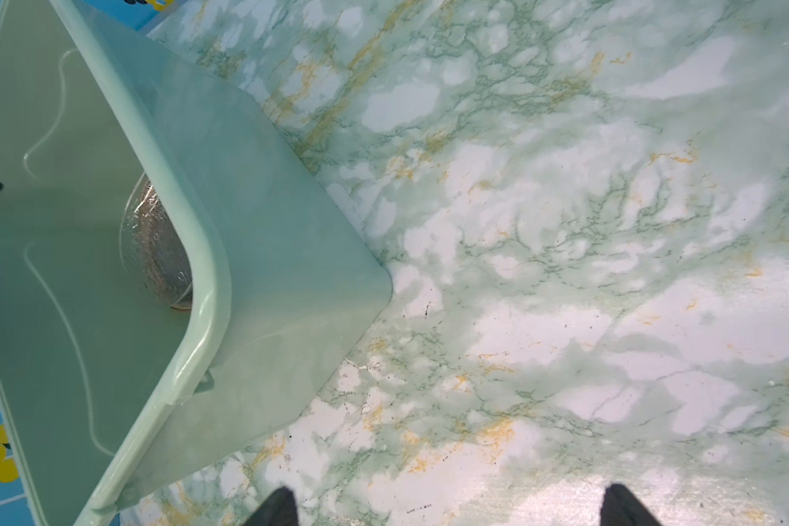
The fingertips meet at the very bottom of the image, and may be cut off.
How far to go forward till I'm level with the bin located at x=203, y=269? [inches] It's 4.7 in.
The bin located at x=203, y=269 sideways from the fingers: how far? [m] About 0.115 m to the left, I think.
